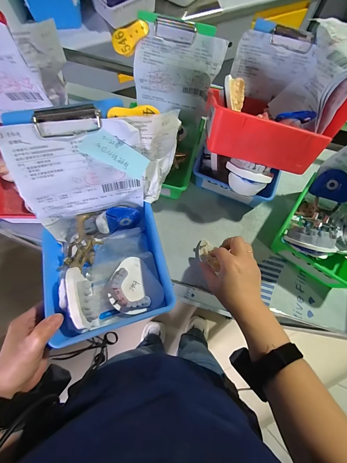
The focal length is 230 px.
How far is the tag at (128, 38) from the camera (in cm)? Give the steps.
Edges: (141, 20), (117, 53)
True size ≈ 6.6 cm
Size in the image = sqrt((141 - 117)^2 + (53 - 20)^2) = 41 px
Distance = focal length * true size / size in the image = 230 * 6.6 / 41 = 37.0 cm
